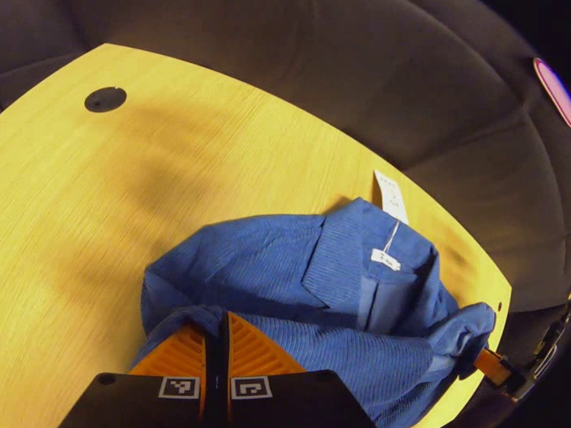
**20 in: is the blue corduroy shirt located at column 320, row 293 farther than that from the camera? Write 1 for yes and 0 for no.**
0

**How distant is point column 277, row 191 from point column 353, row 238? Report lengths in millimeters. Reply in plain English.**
Taking depth into account, point column 353, row 238 and point column 277, row 191 are 105 mm apart.

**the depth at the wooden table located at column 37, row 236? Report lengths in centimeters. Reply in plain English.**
The range from the camera to the wooden table located at column 37, row 236 is 16.2 cm.

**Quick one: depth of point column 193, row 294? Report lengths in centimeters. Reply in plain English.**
The z-distance from the camera to point column 193, row 294 is 19.9 cm.

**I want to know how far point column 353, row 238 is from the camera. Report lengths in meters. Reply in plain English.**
Point column 353, row 238 has a depth from the camera of 0.290 m.

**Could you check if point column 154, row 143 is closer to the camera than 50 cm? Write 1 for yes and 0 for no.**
1

